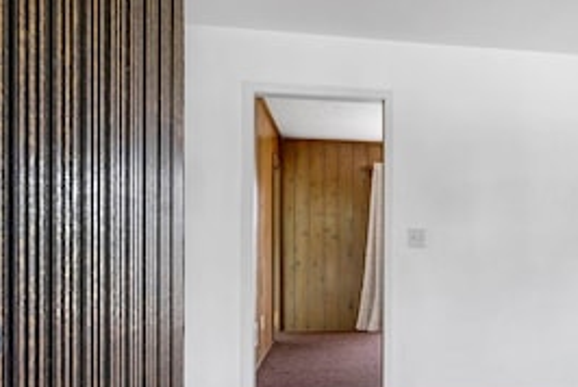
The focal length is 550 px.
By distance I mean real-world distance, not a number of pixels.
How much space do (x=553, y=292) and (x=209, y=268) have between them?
2210 mm

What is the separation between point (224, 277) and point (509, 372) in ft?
6.30

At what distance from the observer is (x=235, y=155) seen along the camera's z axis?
11.9ft

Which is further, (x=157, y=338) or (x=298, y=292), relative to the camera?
(x=298, y=292)

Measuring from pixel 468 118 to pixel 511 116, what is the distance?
301 millimetres

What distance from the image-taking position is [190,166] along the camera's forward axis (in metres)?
3.64

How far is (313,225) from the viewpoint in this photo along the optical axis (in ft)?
22.8

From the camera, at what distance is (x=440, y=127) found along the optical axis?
350cm

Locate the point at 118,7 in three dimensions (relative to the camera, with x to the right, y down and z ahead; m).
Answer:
(-0.47, -0.55, 1.97)

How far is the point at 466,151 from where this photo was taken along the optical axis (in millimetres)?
3467

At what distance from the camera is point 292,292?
6834 mm

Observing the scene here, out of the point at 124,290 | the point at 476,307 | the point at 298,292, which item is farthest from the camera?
the point at 298,292

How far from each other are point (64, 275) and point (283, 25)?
2393 mm

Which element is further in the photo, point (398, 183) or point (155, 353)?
point (398, 183)

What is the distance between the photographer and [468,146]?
3.47m

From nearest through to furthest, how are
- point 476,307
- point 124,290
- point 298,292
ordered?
point 124,290
point 476,307
point 298,292

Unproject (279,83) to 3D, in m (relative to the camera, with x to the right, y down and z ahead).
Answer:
(-0.01, -0.66, 3.63)

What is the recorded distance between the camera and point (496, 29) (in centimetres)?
319

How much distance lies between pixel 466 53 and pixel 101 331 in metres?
2.79

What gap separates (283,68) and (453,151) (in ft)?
3.86

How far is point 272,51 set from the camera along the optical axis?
12.0 feet

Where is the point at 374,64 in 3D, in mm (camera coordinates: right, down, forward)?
(578, -820, 3588)

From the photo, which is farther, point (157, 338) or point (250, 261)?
point (250, 261)
